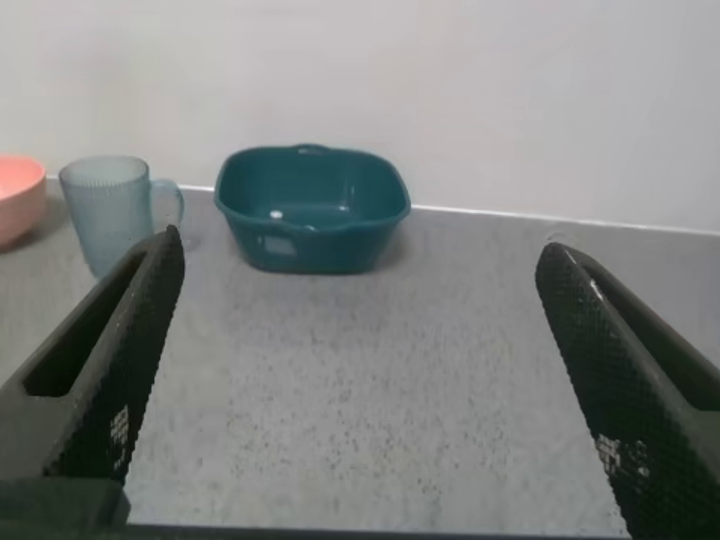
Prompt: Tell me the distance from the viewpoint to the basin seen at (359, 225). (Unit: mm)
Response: 481 mm

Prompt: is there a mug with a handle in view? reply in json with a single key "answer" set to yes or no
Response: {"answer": "yes"}

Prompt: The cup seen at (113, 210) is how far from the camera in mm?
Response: 447 mm

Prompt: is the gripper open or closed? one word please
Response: open

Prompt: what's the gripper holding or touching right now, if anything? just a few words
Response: nothing at all

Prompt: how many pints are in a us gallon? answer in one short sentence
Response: there are 8 pints in a us gallon.

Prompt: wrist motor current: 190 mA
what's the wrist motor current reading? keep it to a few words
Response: 190 mA

